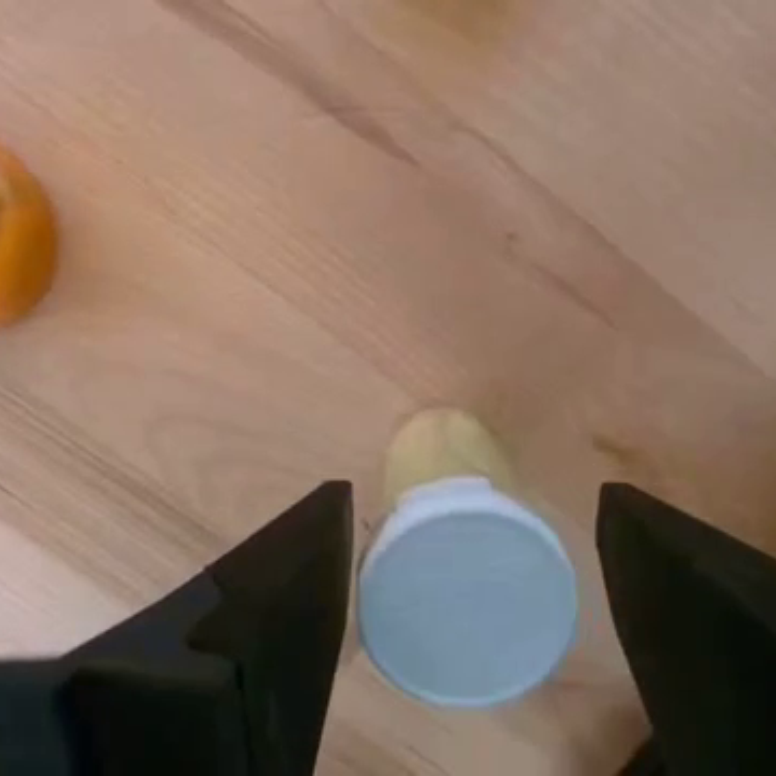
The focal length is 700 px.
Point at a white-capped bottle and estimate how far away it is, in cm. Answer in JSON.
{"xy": [464, 593], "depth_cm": 8.1}
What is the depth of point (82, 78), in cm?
12.5
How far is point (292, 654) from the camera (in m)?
0.070
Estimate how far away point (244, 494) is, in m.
0.140
